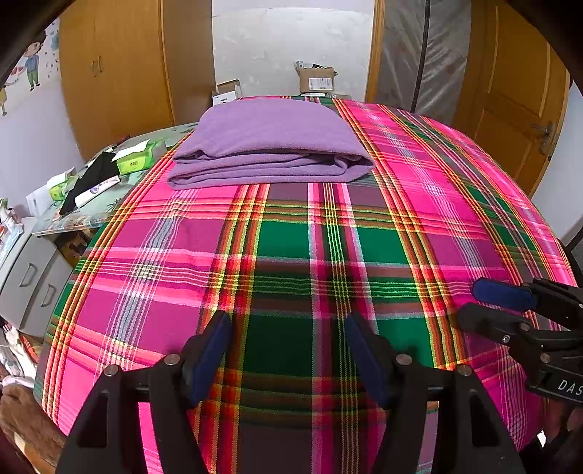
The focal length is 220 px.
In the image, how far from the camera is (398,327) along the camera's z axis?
12.1cm

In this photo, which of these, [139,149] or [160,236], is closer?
[160,236]

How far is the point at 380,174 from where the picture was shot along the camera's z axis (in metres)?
0.23

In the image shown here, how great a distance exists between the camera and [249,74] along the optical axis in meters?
1.03

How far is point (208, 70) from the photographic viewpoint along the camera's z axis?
0.92 m

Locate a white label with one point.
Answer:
(316, 79)

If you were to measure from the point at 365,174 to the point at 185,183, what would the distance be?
0.20m

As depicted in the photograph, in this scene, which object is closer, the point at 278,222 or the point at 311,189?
the point at 278,222

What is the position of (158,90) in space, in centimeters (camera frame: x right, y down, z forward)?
(-57.2, -72.4, 65.7)

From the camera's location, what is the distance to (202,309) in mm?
128

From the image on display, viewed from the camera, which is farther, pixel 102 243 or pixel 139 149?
pixel 139 149

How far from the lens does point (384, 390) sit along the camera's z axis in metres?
0.06

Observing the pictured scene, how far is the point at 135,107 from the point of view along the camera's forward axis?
2.274 feet

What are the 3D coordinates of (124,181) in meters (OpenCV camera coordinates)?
(-0.445, -0.201, 0.462)

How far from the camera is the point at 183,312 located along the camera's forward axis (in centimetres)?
12.6

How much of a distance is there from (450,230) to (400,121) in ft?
1.27

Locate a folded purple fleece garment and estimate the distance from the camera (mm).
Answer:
(270, 142), 201 mm

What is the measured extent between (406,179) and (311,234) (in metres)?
0.15

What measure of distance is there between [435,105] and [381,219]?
185.0cm
